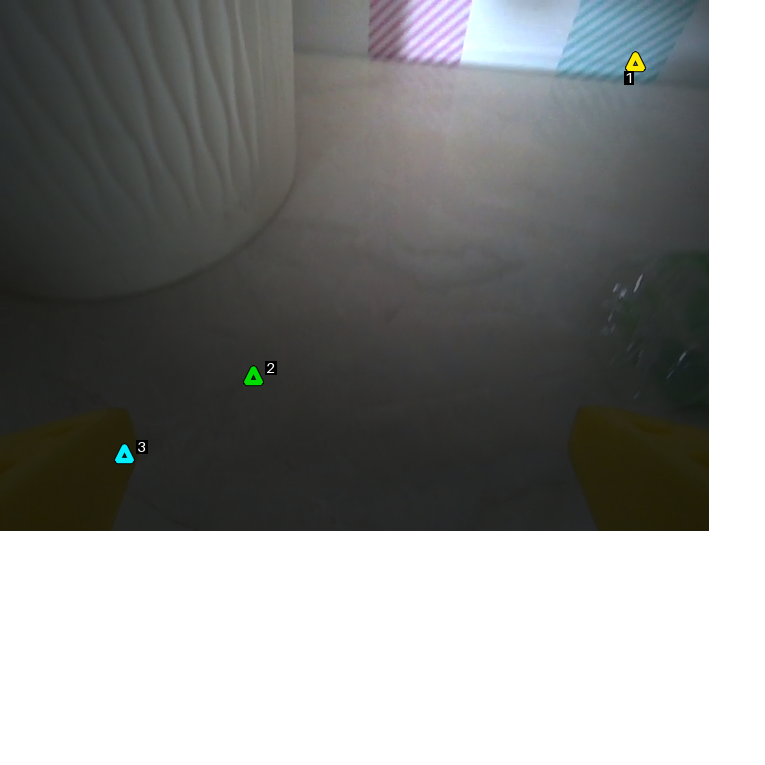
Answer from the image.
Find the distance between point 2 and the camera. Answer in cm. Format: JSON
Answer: {"estimate_cm": 20.5}
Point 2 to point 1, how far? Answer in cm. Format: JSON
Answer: {"estimate_cm": 41.7}
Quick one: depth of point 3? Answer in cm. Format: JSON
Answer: {"estimate_cm": 8.9}
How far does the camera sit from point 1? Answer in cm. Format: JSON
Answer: {"estimate_cm": 38.0}
